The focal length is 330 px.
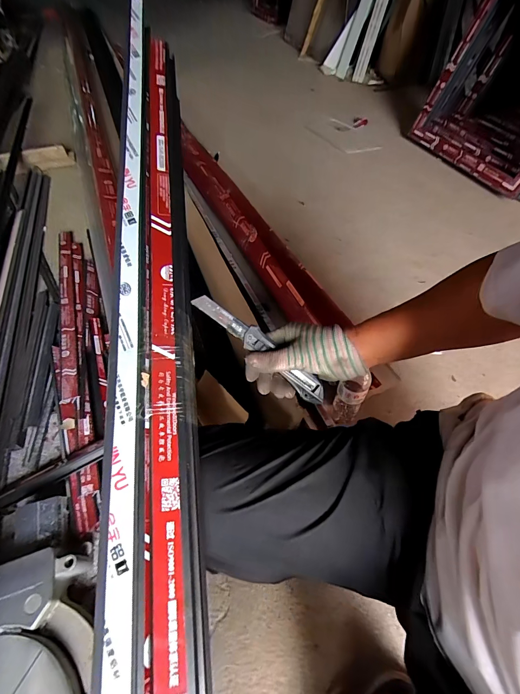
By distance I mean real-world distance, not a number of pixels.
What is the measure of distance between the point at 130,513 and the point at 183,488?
0.046 meters

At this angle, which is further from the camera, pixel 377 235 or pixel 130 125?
pixel 377 235

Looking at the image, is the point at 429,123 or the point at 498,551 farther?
the point at 429,123

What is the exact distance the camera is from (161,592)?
0.839ft

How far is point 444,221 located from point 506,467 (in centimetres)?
155.6

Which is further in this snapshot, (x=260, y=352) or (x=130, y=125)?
(x=130, y=125)

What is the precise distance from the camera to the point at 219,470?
333 mm

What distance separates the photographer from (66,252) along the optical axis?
1222 millimetres

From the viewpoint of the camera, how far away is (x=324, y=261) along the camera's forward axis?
3.878 ft

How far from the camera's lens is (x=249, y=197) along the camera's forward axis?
1809mm

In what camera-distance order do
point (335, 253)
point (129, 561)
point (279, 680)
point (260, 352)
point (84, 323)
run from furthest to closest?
point (335, 253) → point (84, 323) → point (279, 680) → point (260, 352) → point (129, 561)

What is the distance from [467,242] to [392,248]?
0.332 meters

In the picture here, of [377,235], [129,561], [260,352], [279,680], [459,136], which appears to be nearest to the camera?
[129,561]

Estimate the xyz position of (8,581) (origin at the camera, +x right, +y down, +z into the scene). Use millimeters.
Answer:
(-418, 390, 547)

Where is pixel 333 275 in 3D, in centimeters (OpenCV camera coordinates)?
(25.8, -25.0, 115.4)

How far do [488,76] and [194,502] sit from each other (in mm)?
2241

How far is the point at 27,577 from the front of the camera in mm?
548

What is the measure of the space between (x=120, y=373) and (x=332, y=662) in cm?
61.6

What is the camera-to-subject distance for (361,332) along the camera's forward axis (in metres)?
0.383

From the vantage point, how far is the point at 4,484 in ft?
2.340

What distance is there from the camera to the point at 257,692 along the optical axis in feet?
1.760

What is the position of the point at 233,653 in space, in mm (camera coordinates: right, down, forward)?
(-46, 529, 567)

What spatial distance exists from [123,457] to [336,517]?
0.213m
